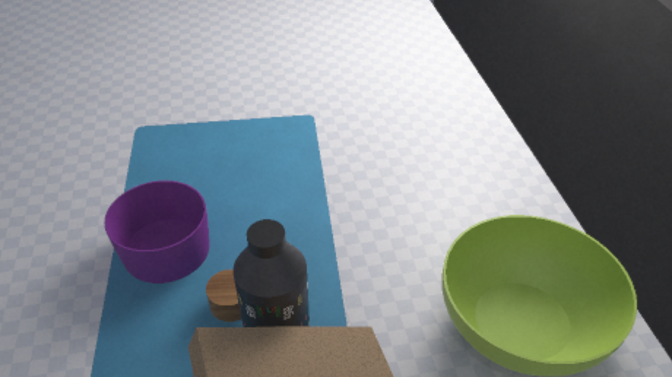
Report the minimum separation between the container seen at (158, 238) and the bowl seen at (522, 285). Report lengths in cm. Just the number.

23.5

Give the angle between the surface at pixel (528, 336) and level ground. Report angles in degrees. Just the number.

0

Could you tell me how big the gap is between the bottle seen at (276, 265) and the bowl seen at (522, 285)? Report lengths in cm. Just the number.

11.9

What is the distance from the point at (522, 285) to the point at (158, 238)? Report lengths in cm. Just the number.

38.0

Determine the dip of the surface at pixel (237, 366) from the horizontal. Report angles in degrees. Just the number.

24

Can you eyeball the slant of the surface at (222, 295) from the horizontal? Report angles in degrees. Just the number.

1

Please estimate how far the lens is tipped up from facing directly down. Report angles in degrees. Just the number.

47

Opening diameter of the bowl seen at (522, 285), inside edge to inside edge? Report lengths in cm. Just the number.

15.9

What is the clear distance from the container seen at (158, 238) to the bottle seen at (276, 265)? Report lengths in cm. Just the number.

8.1

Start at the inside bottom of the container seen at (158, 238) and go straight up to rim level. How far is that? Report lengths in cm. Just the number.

5.1

